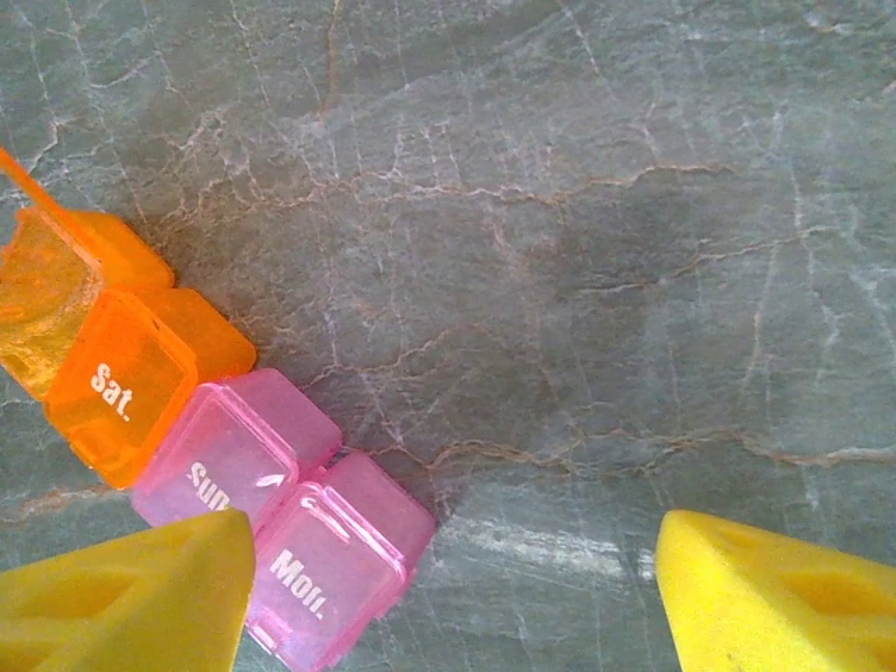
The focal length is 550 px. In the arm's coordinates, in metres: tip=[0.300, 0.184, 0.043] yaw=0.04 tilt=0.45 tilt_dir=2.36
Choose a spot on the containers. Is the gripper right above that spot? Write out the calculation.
Containers: pixel (210, 420)
Going straight down, the gripper lands at: (494, 478)
Error right in the picture ~ -0.053 m
Error up in the picture ~ 0.015 m
Picture right, in the arm's axes = (cos(yaw), sin(yaw)) = (cos(0.04), sin(0.04)) = (0.999, 0.040)
Picture up, in the arm's axes = (-sin(yaw), cos(yaw)) = (-0.040, 0.999)
Move = error right * picture right + error up * picture up = -0.053 * (0.999, 0.040) + 0.015 * (-0.040, 0.999) = (-0.054, 0.013) m
New position = tip + move = (0.300, 0.184) + (-0.054, 0.013) = (0.246, 0.197) m
Distance to move = sqrt((-0.054)**2 + 0.013**2) = 0.056 m
Lined up (within 0.02 m)? 0.056 >= 0.02, so no
